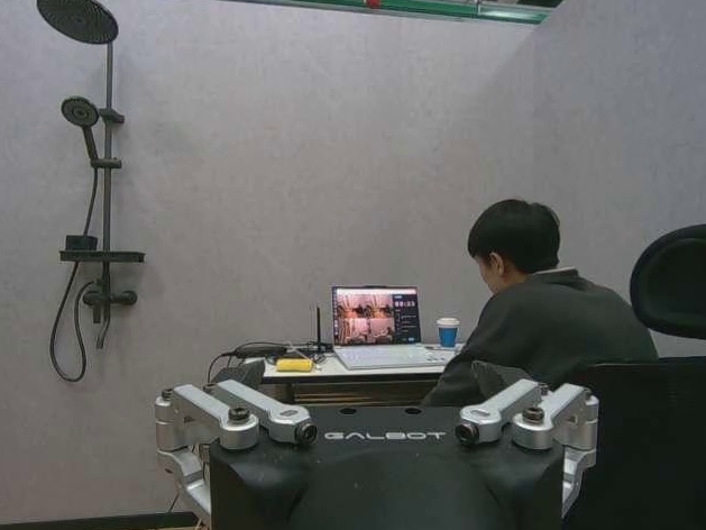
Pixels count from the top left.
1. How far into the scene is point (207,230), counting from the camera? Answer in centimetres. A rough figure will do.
Looks like 181 centimetres.
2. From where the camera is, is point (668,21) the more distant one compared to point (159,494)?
no
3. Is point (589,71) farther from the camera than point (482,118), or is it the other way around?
I'd go with point (482,118).
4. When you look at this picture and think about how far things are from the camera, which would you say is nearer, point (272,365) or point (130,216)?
Point (272,365) is closer.
